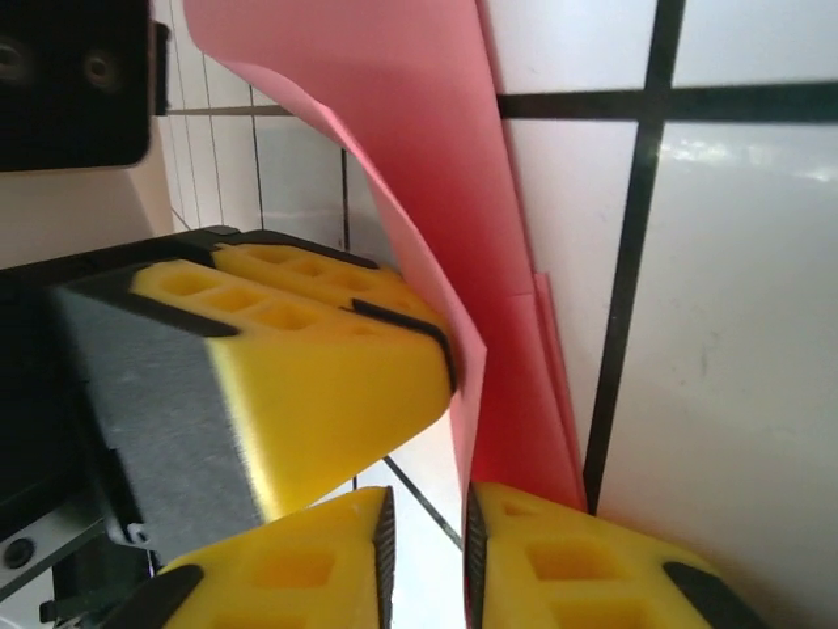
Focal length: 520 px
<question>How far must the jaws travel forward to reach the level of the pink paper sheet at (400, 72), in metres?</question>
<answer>0.046</answer>
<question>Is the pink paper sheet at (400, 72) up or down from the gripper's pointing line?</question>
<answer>up</answer>
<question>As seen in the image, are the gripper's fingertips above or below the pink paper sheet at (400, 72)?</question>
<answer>below</answer>
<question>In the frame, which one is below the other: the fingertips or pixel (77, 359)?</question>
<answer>the fingertips</answer>
